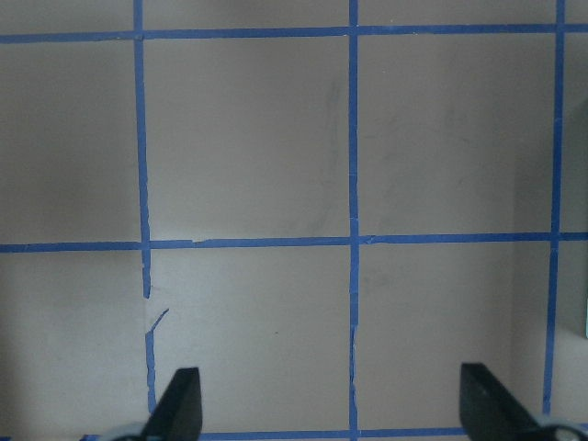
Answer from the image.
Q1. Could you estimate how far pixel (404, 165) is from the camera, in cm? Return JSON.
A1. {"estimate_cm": 49.8}

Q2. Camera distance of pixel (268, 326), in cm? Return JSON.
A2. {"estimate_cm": 51.5}

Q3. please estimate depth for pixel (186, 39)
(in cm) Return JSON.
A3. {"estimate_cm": 48.4}

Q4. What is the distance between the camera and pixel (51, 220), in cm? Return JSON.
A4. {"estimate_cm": 50.2}

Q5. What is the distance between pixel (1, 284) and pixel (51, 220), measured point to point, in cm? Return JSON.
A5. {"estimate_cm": 10.0}

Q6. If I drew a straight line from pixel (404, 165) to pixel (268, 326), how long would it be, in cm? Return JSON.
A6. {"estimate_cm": 25.0}

